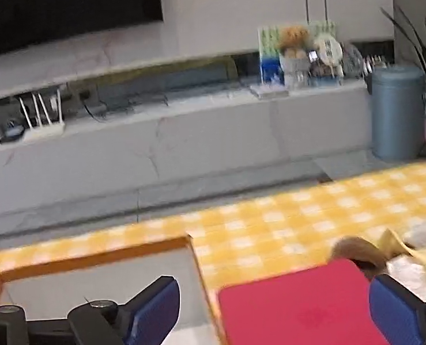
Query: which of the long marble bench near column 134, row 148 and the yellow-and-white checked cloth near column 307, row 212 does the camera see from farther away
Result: My answer is the long marble bench.
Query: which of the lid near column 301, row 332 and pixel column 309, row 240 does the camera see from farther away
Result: My answer is pixel column 309, row 240.
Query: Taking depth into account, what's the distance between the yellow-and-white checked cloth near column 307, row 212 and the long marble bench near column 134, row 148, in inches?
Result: 47.4 in or so.
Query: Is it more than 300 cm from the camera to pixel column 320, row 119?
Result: No.
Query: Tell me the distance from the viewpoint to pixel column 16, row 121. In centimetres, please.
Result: 182.8 cm from the camera.
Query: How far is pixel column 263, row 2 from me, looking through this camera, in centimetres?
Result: 183.3 cm.
